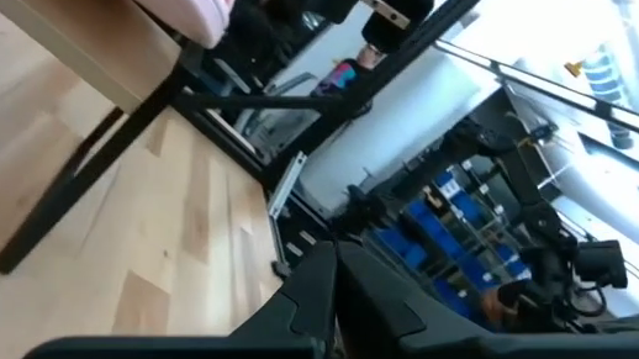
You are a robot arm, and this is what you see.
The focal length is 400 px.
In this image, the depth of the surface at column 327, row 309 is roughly sixty-eight millimetres.
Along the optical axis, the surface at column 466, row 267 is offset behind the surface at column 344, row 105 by three thousand eighty-six millimetres.
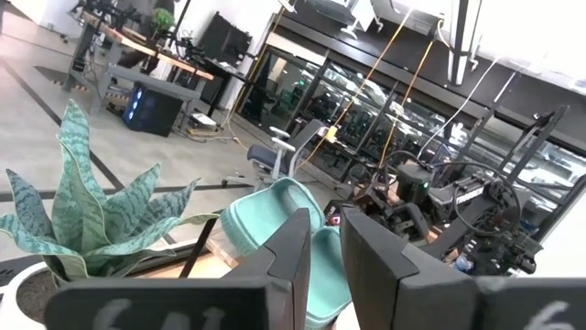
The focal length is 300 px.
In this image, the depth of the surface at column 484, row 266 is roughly one thousand eight hundred eighty-two millimetres.
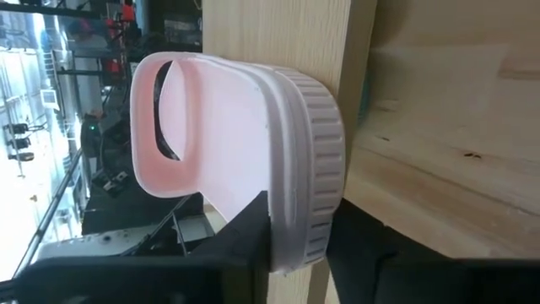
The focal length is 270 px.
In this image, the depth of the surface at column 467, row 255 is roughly two hundred millimetres.
